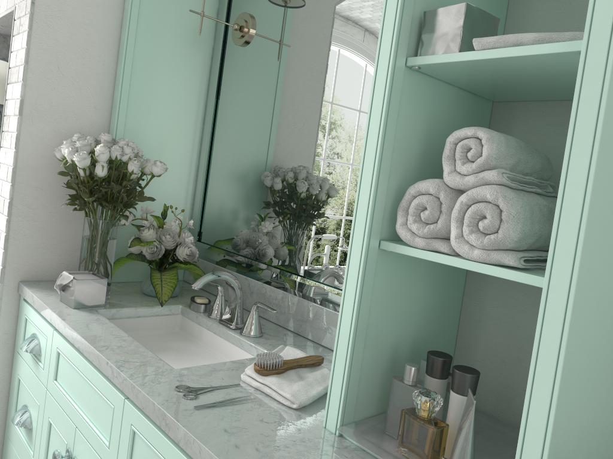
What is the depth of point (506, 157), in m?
1.09
